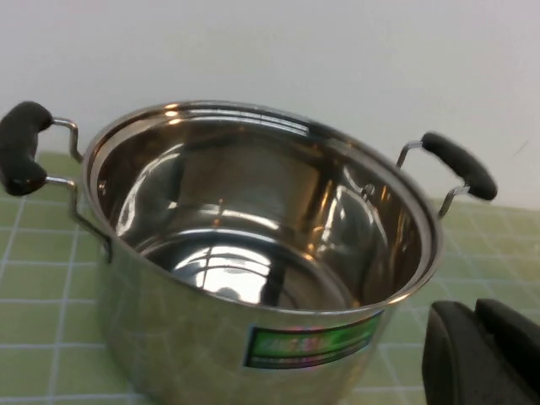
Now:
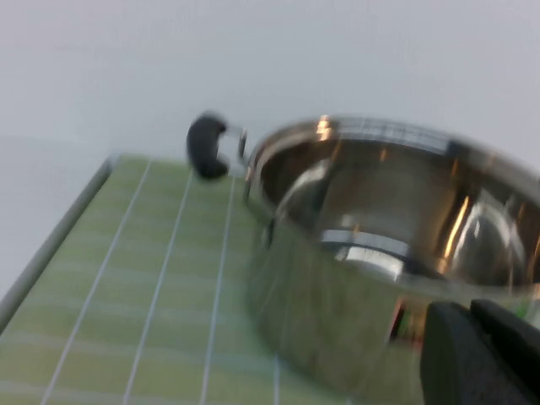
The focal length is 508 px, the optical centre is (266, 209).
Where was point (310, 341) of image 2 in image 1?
[167, 370]
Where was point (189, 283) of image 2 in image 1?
[31, 302]
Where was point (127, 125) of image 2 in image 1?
out of view
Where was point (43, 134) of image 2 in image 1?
out of view
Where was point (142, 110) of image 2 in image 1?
out of view
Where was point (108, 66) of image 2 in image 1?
out of view
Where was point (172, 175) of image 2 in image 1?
hidden
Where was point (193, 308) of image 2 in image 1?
[35, 334]
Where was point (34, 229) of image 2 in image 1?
out of view
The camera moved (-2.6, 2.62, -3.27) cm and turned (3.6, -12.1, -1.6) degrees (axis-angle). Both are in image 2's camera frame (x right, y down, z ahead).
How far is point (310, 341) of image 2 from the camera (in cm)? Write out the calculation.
Same point in image 1: (167, 370)
Lens distortion: small
With the camera's turn undone = (167, 370) rotated by (-3.6, 12.1, 1.6) degrees = (270, 401)
Parallax in y = 401 - 341 = 60 px
Pixels from centre = 401 - 209 = 192 px
Depth = (focal length × move down - pixels from centre × move ahead) / parallax = (508 × 2.62 - 192 × (-3.27)) / 60 = (1330.96 - (-627.84)) / 60 = 1958.8 / 60 = 32.6 cm
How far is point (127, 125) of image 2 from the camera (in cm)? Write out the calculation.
Same point in image 1: out of view, so can't triangulate
Depth by eye ≈ 58.9 cm
